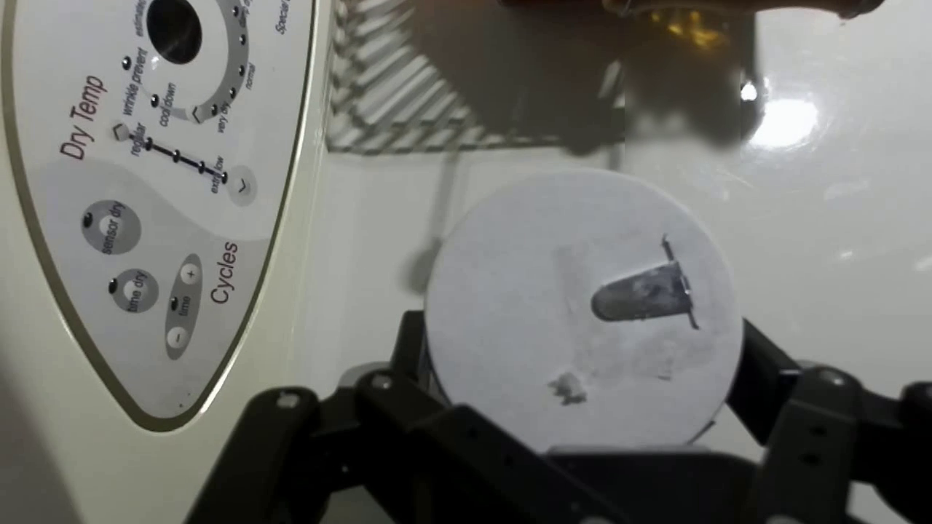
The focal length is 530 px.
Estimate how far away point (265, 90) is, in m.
0.301
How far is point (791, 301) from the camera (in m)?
0.302
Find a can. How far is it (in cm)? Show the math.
Location: (575, 301)
Edge pixels: (424, 317), (735, 302)
Apparent span = √((735 - 424)² + (317 - 302)²) = 311 px
Real span ≈ 8.4 cm
Depth = focal length · real span / apparent span = 530 · 8.4 / 311 = 14.3 cm
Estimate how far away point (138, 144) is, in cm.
24.2
